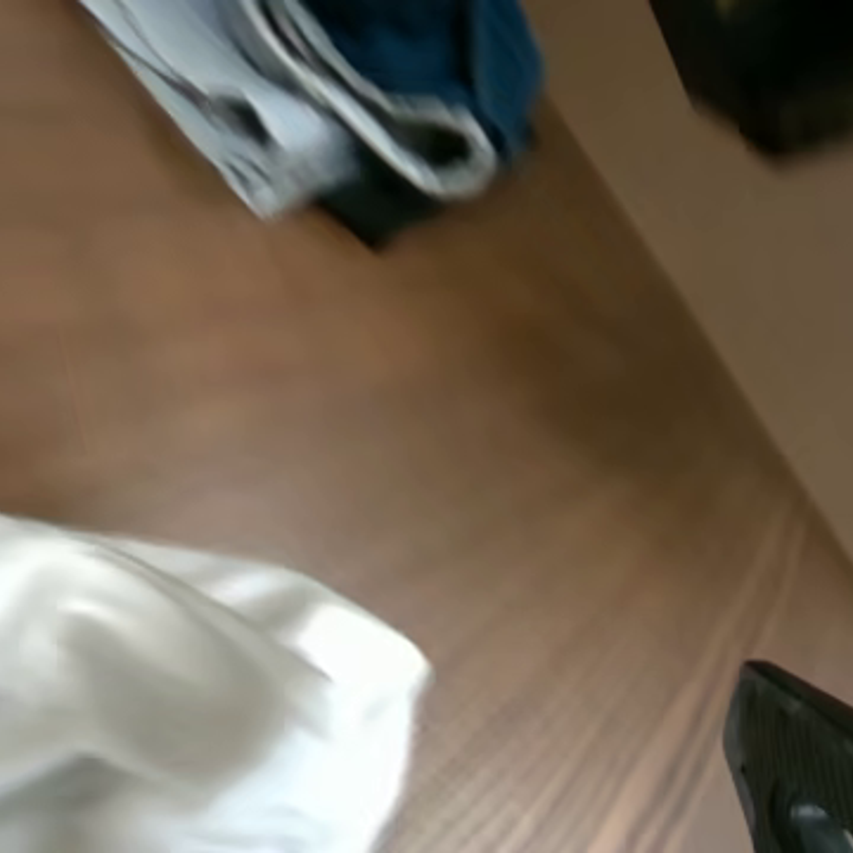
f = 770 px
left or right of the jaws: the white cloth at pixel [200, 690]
left
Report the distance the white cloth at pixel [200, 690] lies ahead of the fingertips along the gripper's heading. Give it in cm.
10.7
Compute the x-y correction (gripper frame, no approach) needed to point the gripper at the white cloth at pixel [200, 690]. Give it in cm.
4.9 left, 10.6 down
